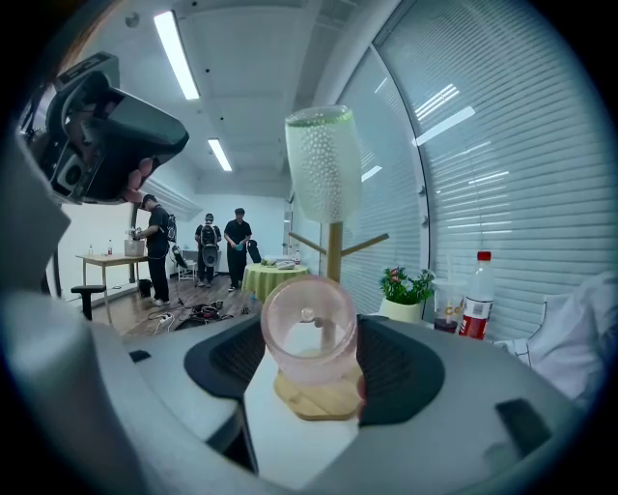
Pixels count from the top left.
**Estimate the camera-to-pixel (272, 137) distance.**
About 265 cm.

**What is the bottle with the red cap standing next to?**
It is standing next to a clear plastic cup with a dark drink in it.

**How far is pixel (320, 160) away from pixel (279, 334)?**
About 12 cm.

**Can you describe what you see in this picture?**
A wooden stand holding a pale green cup and a see-through pink cup sits between the gripper's dark fingers, with a potted plant and a bottle by the window blinds and people in dark clothes at the back of the room.

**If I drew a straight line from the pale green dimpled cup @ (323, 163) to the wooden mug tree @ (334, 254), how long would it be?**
About 11 cm.

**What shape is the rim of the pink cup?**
Round, like a circle

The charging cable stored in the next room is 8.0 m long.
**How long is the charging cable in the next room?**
The charging cable is 8.0 m long.

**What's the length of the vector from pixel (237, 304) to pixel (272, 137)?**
About 328 cm.

